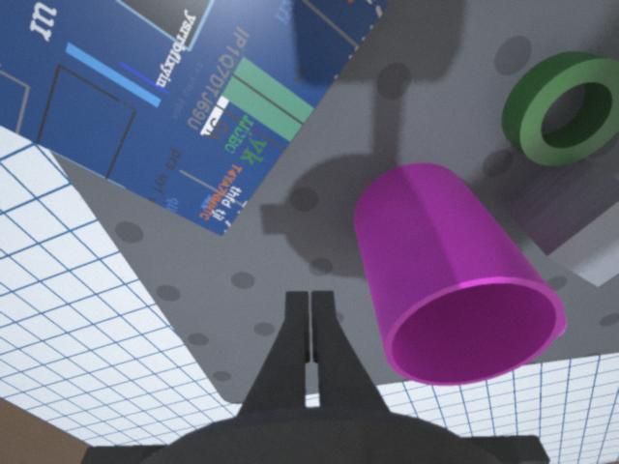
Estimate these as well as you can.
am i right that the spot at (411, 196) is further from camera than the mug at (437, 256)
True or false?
True.

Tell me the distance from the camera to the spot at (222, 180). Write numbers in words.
One hundred eighty-two millimetres.

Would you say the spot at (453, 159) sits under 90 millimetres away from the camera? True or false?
False.

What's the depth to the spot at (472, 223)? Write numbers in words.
One hundred forty-nine millimetres.

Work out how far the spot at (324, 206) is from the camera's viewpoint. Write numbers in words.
Two hundred thirteen millimetres.

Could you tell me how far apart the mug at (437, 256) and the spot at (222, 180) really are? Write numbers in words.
One hundred thirteen millimetres.

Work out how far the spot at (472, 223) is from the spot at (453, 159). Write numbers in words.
Sixty-three millimetres.

